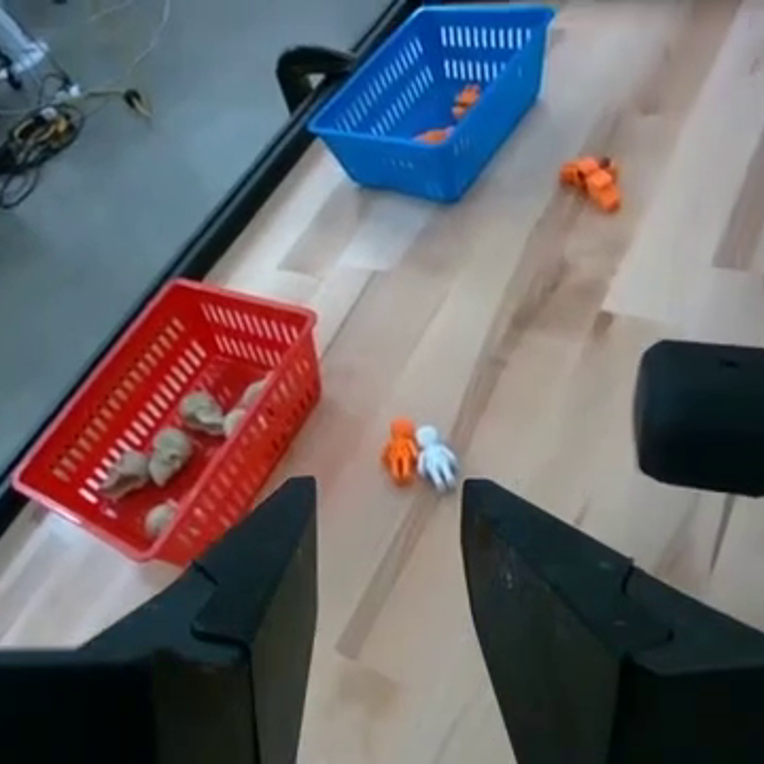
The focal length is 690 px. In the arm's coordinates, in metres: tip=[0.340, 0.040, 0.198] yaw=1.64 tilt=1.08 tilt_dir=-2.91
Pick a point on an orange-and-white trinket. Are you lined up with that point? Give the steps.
Orange-and-white trinket: at (412, 450)
Where the gripper would land if lowered vertically: below the picture
Gap right in the picture ~ -0.024 m
Gap up in the picture ~ 0.146 m
Picture right, in the arm's axes = (cos(yaw), sin(yaw)) = (cos(1.64), sin(1.64)) = (-0.069, 0.998)
Picture up, in the arm's axes = (-sin(yaw), cos(yaw)) = (-0.998, -0.069)
Move = gap right * picture right + gap up * picture up = -0.024 * (-0.069, 0.998) + 0.146 * (-0.998, -0.069) = (-0.144, -0.034) m
Goal = tip + move = (0.340, 0.040) + (-0.144, -0.034) = (0.196, 0.006) m
Length of the move = sqrt((-0.144)**2 + (-0.034)**2) = 0.148 m
Lined up (within 0.02 m)? 0.148 >= 0.02, so no
